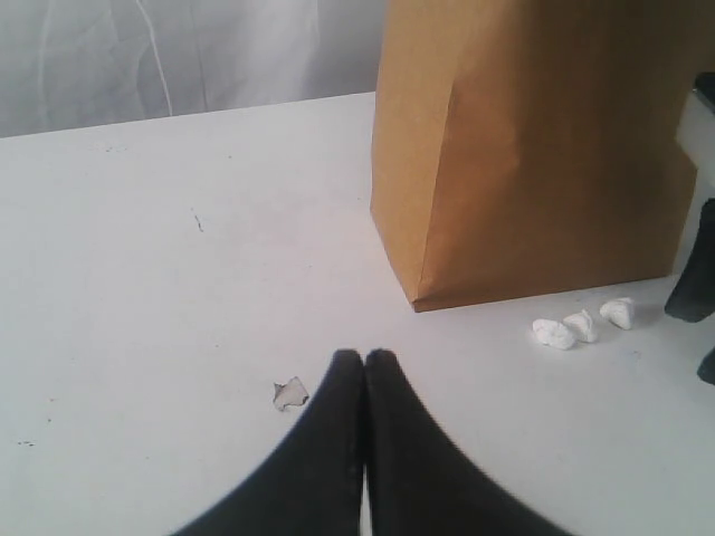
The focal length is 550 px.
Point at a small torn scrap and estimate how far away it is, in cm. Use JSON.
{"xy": [288, 391], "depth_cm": 33.3}
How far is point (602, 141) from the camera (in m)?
0.333
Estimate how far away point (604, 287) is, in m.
0.423
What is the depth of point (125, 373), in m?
0.345
